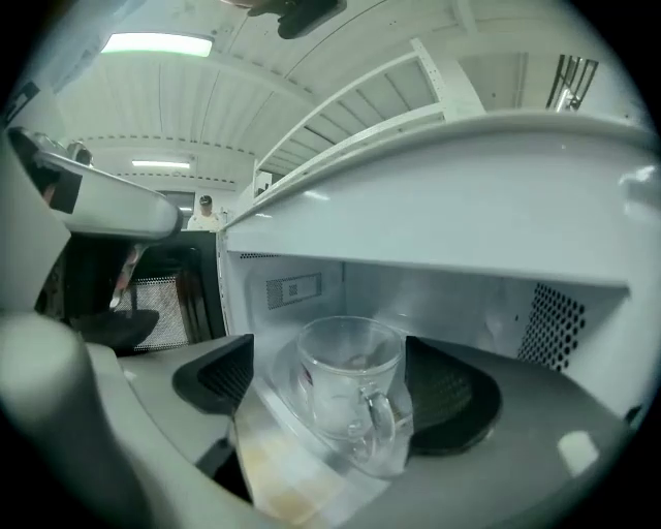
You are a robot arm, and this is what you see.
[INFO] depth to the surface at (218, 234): 0.18 m
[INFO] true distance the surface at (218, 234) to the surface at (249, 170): 4.15 m
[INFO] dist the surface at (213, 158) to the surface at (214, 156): 0.59 m
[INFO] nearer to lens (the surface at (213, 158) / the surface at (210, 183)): the surface at (213, 158)
